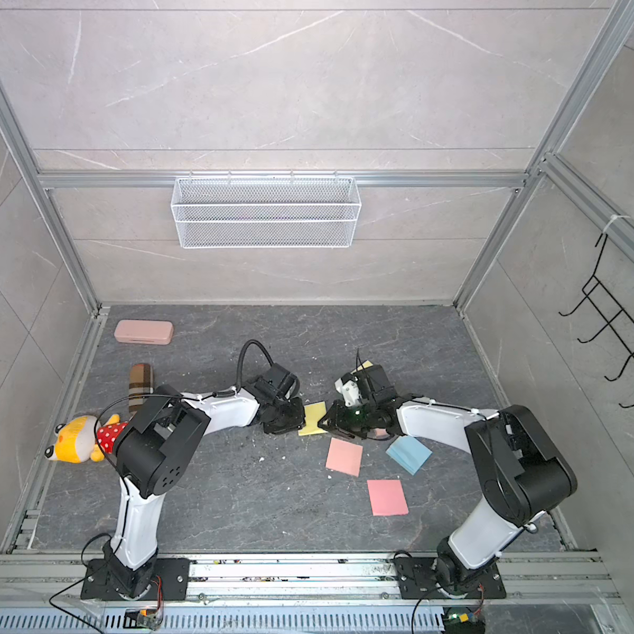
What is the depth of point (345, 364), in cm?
108.7
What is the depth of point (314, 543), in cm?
79.6
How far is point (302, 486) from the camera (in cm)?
87.2
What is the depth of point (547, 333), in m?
0.936
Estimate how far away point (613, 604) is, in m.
0.733
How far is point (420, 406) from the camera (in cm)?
66.1
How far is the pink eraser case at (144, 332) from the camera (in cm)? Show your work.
Opposite edges: (114, 332), (173, 332)
Physical size ≈ 17.5 cm
Size in the image = 173 − 114 = 59 px
Focal length ≈ 380 px
Distance = focal length × physical size ÷ size in the image = 380 × 17.5 ÷ 59 = 112.7 cm
